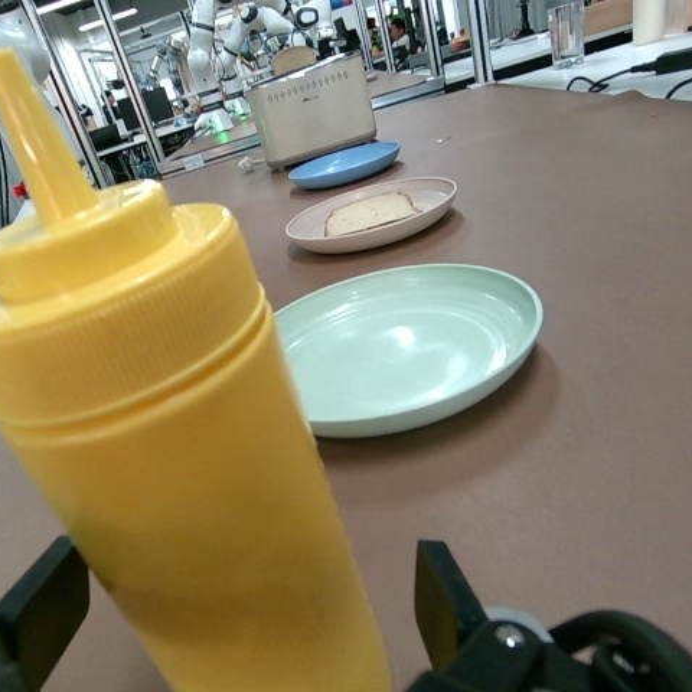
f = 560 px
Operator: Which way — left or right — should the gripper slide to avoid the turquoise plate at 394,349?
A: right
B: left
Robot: B: left
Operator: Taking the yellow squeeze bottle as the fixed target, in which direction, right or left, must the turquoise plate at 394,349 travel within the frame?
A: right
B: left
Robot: B: left
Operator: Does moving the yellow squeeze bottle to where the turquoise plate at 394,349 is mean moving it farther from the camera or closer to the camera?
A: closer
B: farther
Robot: B: farther
